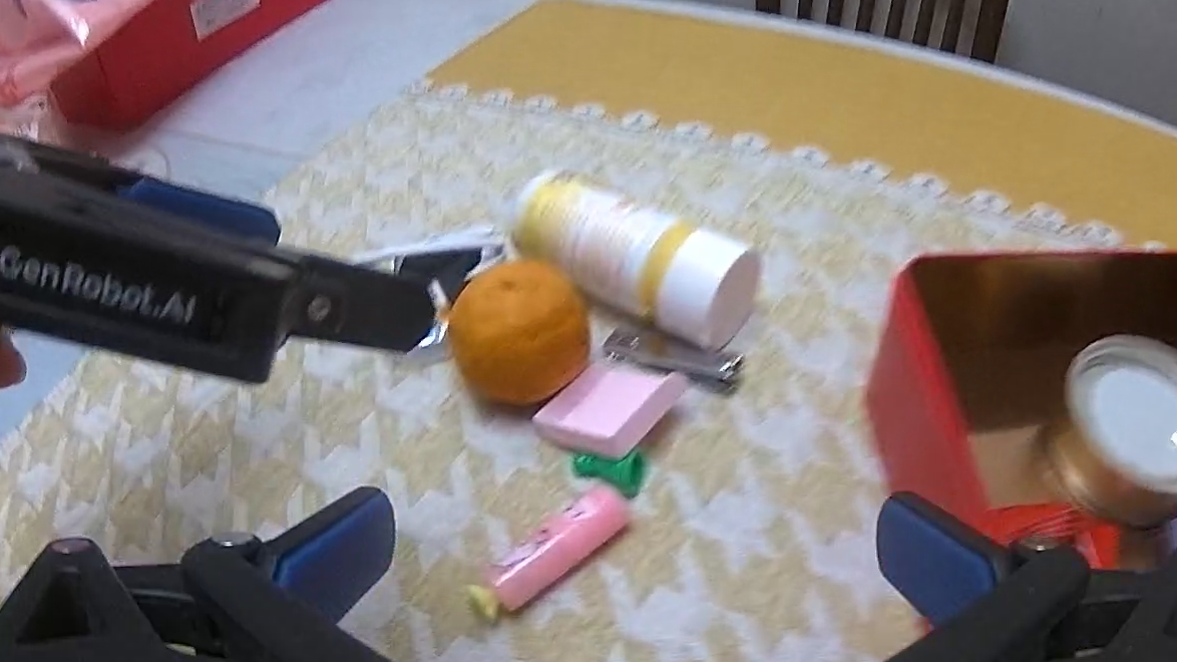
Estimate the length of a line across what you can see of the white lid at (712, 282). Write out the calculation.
True size ≈ 4.2 cm
Endpoints: (686, 339), (733, 239)
Apparent size = √((733 − 686)² + (339 − 239)²) = 110 px
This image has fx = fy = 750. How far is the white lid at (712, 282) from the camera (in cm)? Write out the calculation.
Distance = focal length × true size ÷ apparent size = 750 × 4.2 ÷ 110 = 28.6 cm
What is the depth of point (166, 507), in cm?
25.2
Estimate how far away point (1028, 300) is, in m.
0.262
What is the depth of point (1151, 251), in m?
0.247
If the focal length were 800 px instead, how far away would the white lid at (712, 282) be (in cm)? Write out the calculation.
Distance = focal length × true size ÷ apparent size = 800 × 4.2 ÷ 110 = 30.5 cm
